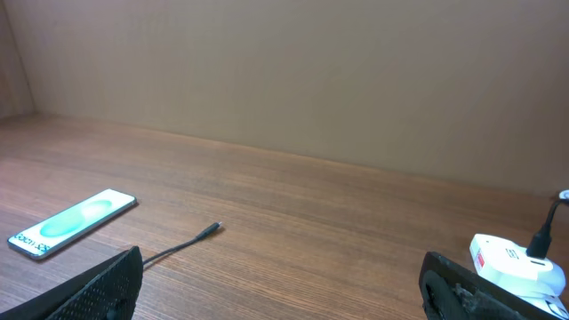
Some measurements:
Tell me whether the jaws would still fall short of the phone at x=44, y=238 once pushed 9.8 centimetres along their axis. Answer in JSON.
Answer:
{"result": true}
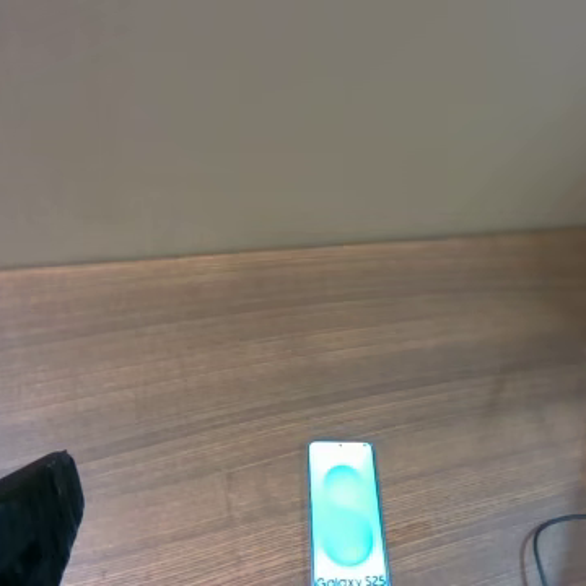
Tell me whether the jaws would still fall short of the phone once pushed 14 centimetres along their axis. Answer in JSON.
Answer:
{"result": true}
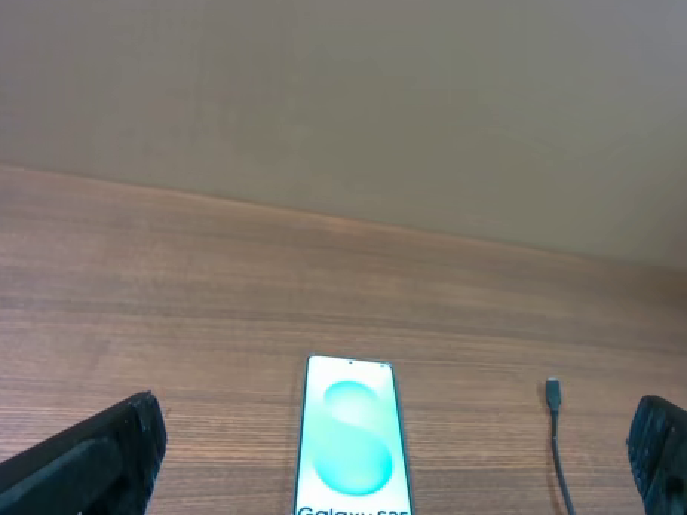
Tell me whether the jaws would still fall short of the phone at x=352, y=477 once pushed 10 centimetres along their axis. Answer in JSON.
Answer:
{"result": true}
